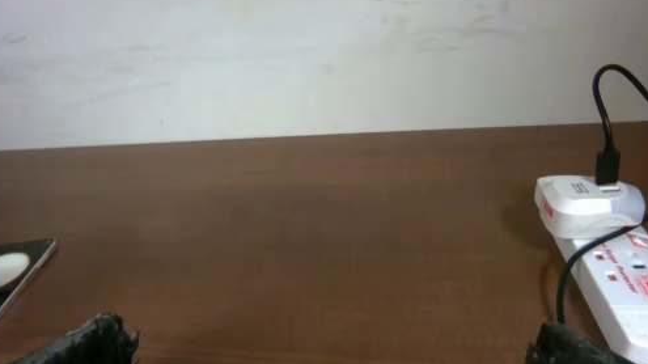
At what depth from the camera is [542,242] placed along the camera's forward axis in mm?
368

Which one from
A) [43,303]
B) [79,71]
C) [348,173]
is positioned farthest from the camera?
[79,71]

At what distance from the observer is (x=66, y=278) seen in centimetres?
39.5

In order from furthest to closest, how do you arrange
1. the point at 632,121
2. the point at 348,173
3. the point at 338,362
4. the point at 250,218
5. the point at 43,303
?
the point at 632,121 → the point at 348,173 → the point at 250,218 → the point at 43,303 → the point at 338,362

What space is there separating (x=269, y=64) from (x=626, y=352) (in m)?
0.502

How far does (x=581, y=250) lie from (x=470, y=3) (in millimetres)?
343

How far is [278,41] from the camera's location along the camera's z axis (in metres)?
0.572

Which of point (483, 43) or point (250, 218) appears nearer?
point (250, 218)

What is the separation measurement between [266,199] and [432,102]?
0.892 feet

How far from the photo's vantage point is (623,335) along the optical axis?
252 millimetres

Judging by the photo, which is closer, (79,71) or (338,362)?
(338,362)

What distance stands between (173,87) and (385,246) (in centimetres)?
41.0

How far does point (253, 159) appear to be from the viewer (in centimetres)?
58.1

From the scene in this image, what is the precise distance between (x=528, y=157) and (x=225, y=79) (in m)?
0.415

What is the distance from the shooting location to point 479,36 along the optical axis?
53.7 centimetres

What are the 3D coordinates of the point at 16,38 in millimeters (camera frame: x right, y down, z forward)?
(-440, -205, 614)

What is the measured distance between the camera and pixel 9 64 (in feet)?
2.082

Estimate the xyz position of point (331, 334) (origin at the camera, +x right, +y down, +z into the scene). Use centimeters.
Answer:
(0.6, 11.0, 30.7)

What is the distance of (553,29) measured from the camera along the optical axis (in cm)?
52.3

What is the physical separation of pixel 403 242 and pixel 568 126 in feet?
1.136

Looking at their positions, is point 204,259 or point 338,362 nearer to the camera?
point 338,362

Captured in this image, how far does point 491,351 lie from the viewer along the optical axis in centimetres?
27.8

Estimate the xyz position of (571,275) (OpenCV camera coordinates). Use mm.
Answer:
(196, 74, 330)
